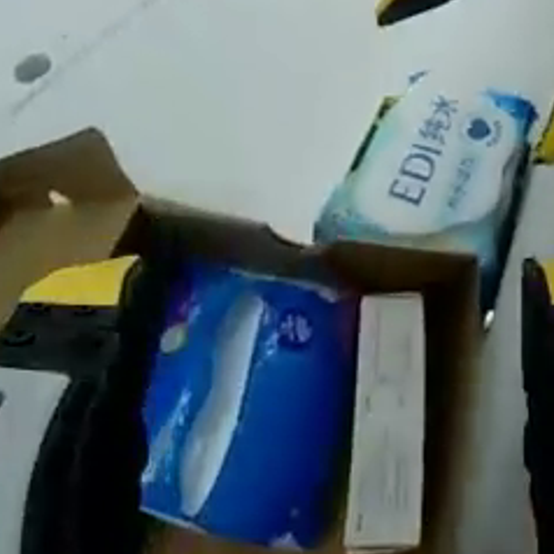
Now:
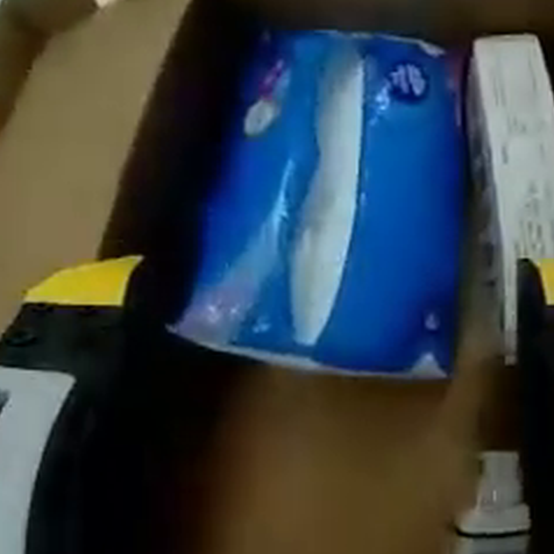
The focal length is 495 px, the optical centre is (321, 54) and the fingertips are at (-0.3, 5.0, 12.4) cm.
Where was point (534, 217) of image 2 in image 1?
[383, 458]
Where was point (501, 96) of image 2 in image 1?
[375, 353]
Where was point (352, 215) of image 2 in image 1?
[232, 432]
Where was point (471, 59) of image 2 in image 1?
[359, 311]
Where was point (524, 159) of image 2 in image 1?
[384, 411]
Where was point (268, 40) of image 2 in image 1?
[188, 271]
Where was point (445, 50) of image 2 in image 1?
[342, 295]
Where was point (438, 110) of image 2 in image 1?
[319, 356]
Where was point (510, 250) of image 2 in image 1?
[359, 479]
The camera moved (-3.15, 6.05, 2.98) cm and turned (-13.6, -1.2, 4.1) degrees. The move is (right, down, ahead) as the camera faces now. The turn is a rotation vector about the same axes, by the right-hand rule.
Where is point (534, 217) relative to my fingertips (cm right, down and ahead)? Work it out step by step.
Same point in image 1: (383, 458)
Lens distortion: large, but it has little effect on this depth
Corrected for the turn = (383, 458) rotated by (13.6, 1.2, -4.1) degrees = (405, 288)
Disparity in x = 405 - 534 = -129 px
Pixels from centre = 405 - 321 = 84 px
Depth = (focal length * move right - pixels from centre * move ahead) / disparity = (495 * (-3.15) - 84 * 2.98) / (-129) = (-1559.25 - 250.32) / (-129) = -1809.57 / (-129) = 14.0 cm
Right of the camera ≈ 6.7 cm
Down from the camera ≈ 5.2 cm
Offset = (right, down, depth) - fingertips = (6.7, 5.2, 14.0) - (-0.3, 5.0, 12.4) = (7.0, 0.2, 1.6) cm
Would closing now pinch that exact spot? no
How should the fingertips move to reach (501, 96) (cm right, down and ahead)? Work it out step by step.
Same point in image 1: (375, 353)
Lens distortion: too large to triangulate
Estimated depth ≈ 17.0 cm
Right of the camera ≈ 6.5 cm
Down from the camera ≈ 1.5 cm
Offset = (right, down, depth) - fingertips = (6.5, 1.5, 17.0) - (-0.3, 5.0, 12.4) = (6.8, -3.5, 4.6) cm
Would closing now pinch that exact spot? no
